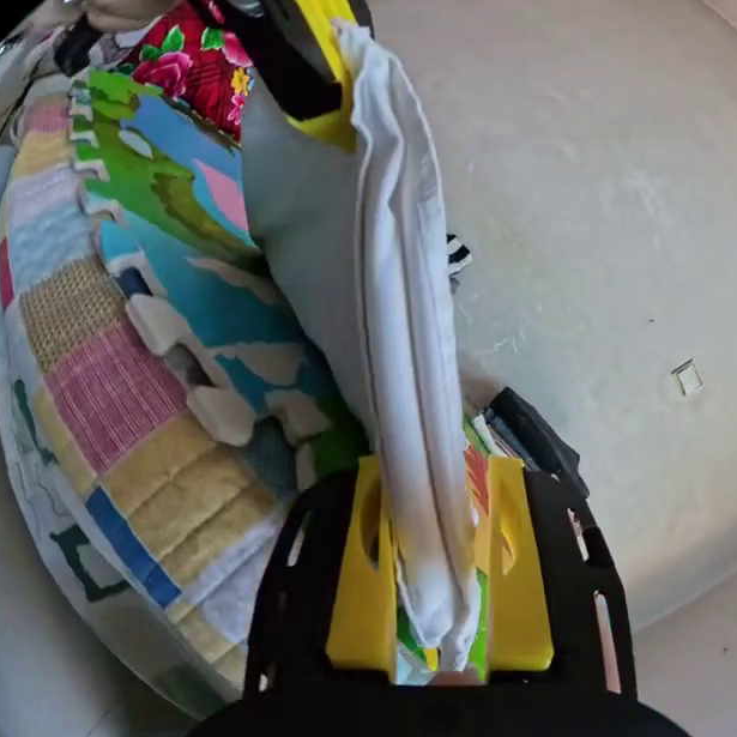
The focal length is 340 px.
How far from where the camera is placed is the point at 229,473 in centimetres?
21.0

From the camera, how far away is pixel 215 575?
0.578 feet

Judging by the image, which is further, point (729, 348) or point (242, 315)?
point (729, 348)

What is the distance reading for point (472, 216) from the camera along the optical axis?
130.5cm

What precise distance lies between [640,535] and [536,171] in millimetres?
1788

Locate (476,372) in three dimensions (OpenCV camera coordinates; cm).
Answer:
(44.4, 0.4, 136.9)

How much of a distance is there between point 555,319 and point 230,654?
1.43 metres

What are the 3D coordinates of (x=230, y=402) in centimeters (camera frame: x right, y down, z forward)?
(-9.2, 1.8, 22.0)

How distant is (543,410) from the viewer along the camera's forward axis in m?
1.29

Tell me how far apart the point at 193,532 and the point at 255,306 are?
19.9cm

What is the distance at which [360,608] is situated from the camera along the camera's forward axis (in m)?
0.06

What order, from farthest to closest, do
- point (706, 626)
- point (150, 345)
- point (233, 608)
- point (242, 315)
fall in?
1. point (706, 626)
2. point (242, 315)
3. point (150, 345)
4. point (233, 608)

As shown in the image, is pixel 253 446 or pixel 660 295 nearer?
pixel 253 446

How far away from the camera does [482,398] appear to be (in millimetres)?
1363

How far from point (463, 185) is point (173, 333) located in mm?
1395

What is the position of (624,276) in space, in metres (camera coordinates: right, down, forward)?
(1.002, -0.448, 1.123)

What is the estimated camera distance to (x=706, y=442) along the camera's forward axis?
3.387 feet

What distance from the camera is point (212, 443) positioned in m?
0.22

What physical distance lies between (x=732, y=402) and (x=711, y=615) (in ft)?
4.29

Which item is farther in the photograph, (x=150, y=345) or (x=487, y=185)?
(x=487, y=185)

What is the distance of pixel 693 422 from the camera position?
105.6 centimetres

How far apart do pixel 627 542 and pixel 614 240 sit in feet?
4.79

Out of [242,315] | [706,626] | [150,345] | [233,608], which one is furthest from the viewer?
[706,626]
